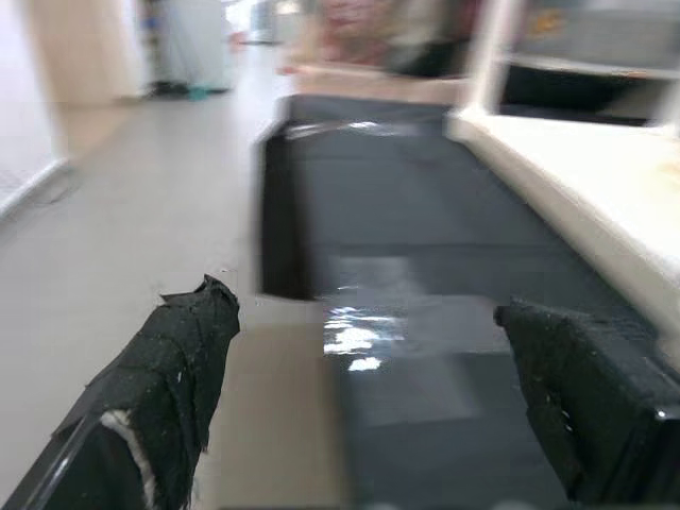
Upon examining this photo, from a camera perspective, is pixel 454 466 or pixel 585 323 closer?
pixel 585 323

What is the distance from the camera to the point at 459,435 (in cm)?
22.2

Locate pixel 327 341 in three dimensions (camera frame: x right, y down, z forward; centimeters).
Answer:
(-1.1, 5.1, 27.0)

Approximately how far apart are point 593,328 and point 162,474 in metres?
0.077

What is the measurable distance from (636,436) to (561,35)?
3.507 feet

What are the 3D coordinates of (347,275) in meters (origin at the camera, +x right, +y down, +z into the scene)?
(0.002, 0.013, 0.334)

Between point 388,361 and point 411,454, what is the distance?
62 millimetres

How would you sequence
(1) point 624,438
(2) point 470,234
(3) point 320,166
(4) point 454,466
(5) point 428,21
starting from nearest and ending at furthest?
(1) point 624,438 → (4) point 454,466 → (2) point 470,234 → (3) point 320,166 → (5) point 428,21

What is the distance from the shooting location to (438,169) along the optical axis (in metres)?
0.558

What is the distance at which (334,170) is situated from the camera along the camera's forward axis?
514 millimetres

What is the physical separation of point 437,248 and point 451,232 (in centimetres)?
3.9

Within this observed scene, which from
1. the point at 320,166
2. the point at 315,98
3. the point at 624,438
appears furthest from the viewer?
the point at 315,98

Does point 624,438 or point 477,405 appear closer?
point 624,438

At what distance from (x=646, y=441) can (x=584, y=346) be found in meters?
0.017

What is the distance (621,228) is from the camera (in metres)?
0.386

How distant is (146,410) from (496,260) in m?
0.359

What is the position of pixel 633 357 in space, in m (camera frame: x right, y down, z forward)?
(0.046, 0.016, 0.069)

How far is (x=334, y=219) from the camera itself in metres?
0.411

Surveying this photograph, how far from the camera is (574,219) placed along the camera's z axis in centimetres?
43.0

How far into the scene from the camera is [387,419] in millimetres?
225

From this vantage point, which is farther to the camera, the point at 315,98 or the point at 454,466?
the point at 315,98

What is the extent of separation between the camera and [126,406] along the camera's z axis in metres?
0.061

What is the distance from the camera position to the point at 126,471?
61 millimetres
